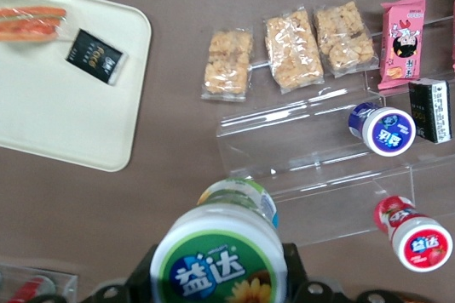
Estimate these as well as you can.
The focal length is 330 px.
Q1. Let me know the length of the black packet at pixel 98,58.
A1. 7.5 cm

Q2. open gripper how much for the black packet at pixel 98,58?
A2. 5.3 cm

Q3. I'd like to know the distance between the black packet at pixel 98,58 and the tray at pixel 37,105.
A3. 14.5 cm

